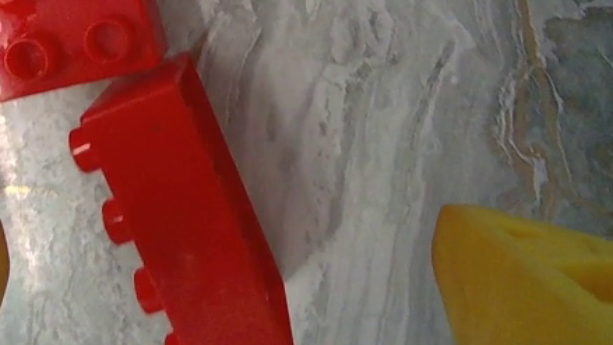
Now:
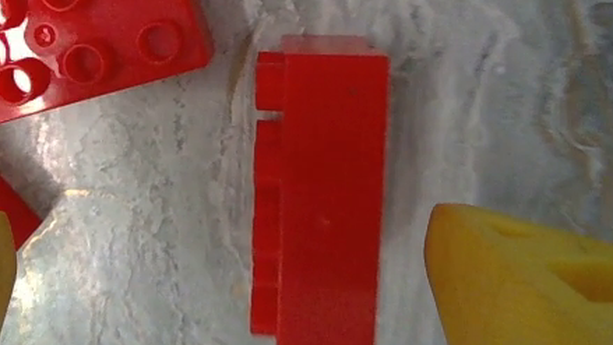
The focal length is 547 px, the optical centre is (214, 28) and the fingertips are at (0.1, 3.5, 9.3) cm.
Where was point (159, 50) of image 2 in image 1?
[108, 49]
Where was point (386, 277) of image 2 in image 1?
[330, 280]
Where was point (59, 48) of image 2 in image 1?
[1, 41]
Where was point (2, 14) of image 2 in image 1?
out of view
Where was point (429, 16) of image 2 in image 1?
[387, 22]
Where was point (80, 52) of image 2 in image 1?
[23, 46]
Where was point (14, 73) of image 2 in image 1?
out of view
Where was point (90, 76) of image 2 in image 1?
[33, 72]
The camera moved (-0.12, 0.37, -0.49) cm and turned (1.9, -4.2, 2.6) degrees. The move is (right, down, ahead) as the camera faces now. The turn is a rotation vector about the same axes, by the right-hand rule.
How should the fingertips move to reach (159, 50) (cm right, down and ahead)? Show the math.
Match in image 1: (108, 49)
Lens distortion: small
Corrected for the turn = (108, 49) rotated by (-1.9, 4.2, -2.6) degrees = (150, 71)
Shift in y = 71 - 50 = 21 px
Pixels from centre = 71 - 28 = 43 px
Depth = (focal length × move down - pixels from centre × move ahead) / shift = (547 × 0.37 - 43 × (-0.49)) / 21 = (202.39 - (-21.07)) / 21 = 223.46 / 21 = 10.6 cm
Right of the camera = (x - centre x) × depth / focal length = (159 - 214) × 10.6 / 547 = -1.1 cm
Down from the camera = (y - centre y) × depth / focal length = (50 - 28) × 10.6 / 547 = 0.4 cm
Offset = (right, down, depth) - fingertips = (-1.1, 0.4, 10.6) - (0.1, 3.5, 9.3) = (-1.2, -3.1, 1.3) cm
Would the fingertips close on that exact spot? no
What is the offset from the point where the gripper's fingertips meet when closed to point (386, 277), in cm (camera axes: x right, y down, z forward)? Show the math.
Match in image 1: (330, 280)
Lens distortion: small
Corrected for the turn = (330, 280) rotated by (-1.9, 4.2, -2.6) degrees = (387, 301)
Shift in y = 301 - 277 = 24 px
Pixels from centre = 301 - 28 = 273 px
Depth = (focal length × move down - pixels from centre × move ahead) / shift = (547 × 0.37 - 273 × (-0.49)) / 24 = (202.39 - (-133.77)) / 24 = 336.16 / 24 = 14.0 cm
Right of the camera = (x - centre x) × depth / focal length = (386 - 214) × 14.0 / 547 = 4.4 cm
Down from the camera = (y - centre y) × depth / focal length = (277 - 28) × 14.0 / 547 = 6.4 cm
Offset = (right, down, depth) - fingertips = (4.4, 6.4, 14.0) - (0.1, 3.5, 9.3) = (4.3, 2.9, 4.7) cm
Would the fingertips close on that exact spot? no
